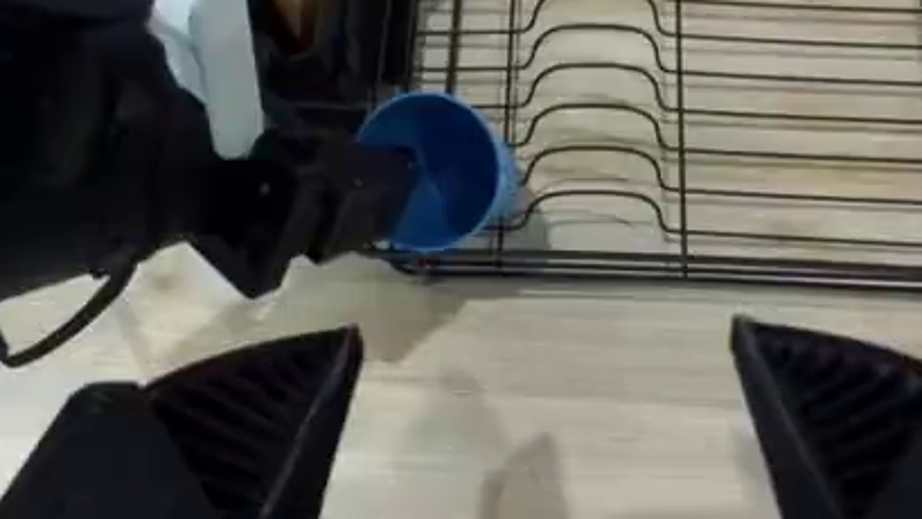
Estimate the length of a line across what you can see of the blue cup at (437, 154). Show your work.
Physical size ≈ 7.7 cm
Opposite edges: (418, 92), (463, 239)
Size in pixels = √((463 − 418)² + (239 − 92)²) = 154 px
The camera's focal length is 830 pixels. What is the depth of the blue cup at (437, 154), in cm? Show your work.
Depth = focal length × physical size ÷ size in pixels = 830 × 7.7 ÷ 154 = 41.5 cm
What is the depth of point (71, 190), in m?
0.241
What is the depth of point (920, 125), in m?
0.521
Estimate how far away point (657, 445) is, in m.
0.462
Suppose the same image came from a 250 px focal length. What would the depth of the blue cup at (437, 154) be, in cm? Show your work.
Depth = focal length × physical size ÷ size in pixels = 250 × 7.7 ÷ 154 = 12.5 cm
